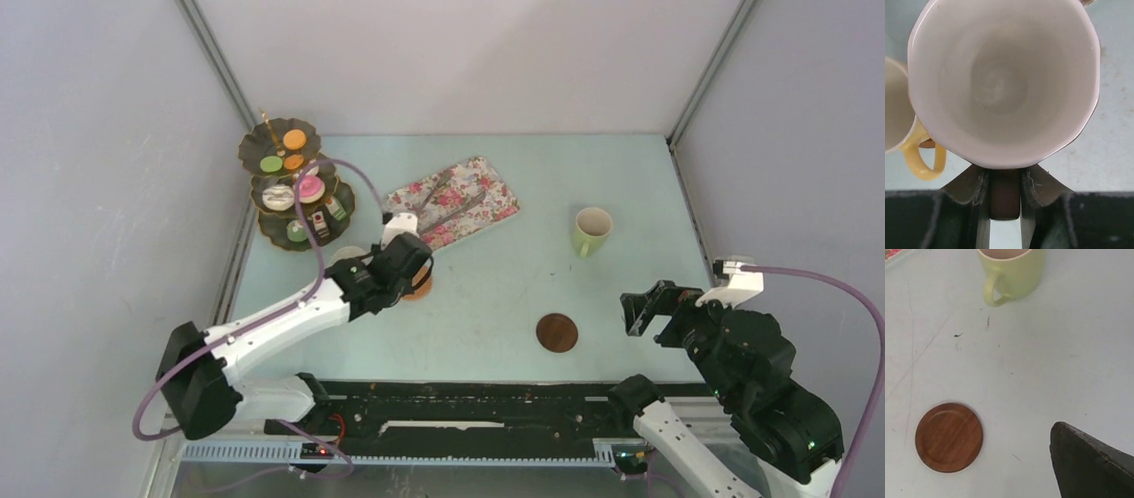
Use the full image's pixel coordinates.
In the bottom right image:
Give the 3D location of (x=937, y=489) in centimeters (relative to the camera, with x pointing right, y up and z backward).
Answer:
(-9.0, -14.5, -42.3)

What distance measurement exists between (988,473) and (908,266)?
13.89 inches

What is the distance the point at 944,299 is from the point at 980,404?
6.91 inches

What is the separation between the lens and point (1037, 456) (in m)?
0.426

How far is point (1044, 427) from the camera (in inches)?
17.22

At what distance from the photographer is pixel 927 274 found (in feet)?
1.780

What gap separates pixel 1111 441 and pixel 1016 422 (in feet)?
0.363

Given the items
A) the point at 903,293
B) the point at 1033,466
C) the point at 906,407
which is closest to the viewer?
the point at 1033,466

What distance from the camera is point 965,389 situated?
467 mm

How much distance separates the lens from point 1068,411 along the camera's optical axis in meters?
0.442

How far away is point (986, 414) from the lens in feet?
1.480

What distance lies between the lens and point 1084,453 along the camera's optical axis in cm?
11.6

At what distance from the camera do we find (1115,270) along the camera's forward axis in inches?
19.87

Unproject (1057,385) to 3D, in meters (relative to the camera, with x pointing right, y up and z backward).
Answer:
(0.057, -0.015, -0.456)

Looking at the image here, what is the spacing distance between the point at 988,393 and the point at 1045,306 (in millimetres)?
143

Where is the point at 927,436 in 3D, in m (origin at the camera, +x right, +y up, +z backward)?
(-0.107, -0.083, -0.442)

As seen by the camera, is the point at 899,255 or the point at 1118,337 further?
the point at 899,255

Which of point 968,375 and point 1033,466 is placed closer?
point 1033,466

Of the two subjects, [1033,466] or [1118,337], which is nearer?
[1033,466]

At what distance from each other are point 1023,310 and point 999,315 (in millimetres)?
33

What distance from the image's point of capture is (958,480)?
16.70 inches

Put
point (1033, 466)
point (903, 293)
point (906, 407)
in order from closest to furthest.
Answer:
1. point (1033, 466)
2. point (906, 407)
3. point (903, 293)

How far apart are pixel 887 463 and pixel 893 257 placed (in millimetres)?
332
